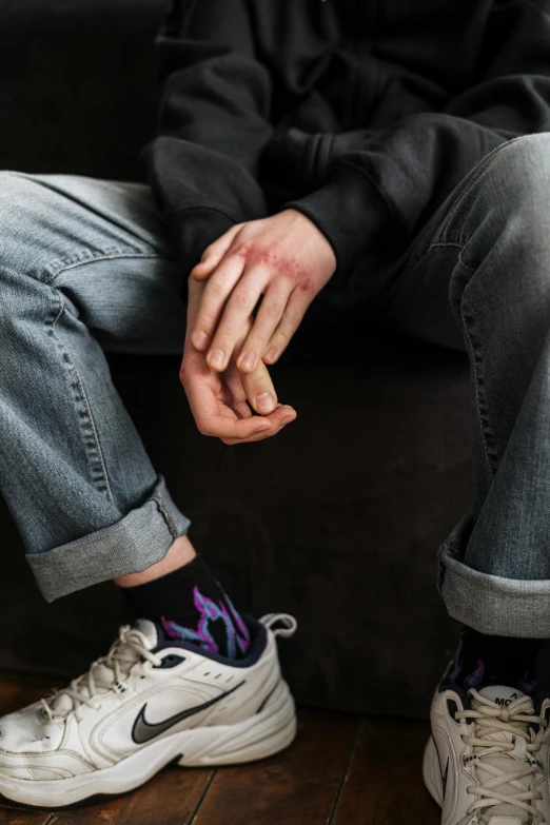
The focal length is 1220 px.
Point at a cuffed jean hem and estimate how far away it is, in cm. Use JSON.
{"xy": [112, 548], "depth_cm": 117.5}
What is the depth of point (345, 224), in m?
1.19
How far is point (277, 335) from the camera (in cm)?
114.7
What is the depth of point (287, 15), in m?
1.44
